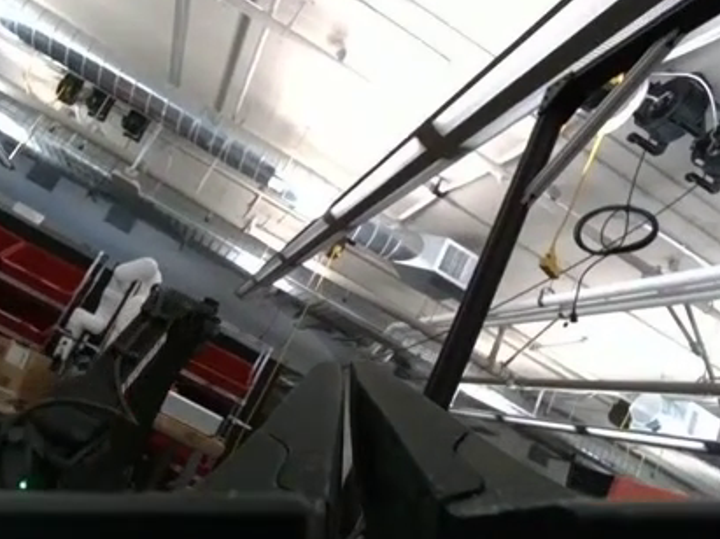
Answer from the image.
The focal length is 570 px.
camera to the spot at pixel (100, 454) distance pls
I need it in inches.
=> Around 18.0 in.
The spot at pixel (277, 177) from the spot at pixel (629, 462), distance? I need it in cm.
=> Looks like 309.8 cm.
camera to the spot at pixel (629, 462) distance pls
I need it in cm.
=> The depth is 406.9 cm.
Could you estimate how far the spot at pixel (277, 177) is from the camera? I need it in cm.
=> Somewhere near 349.3 cm.
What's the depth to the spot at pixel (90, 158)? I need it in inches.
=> About 162.1 in from the camera.
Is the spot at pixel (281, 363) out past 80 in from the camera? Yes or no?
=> Yes
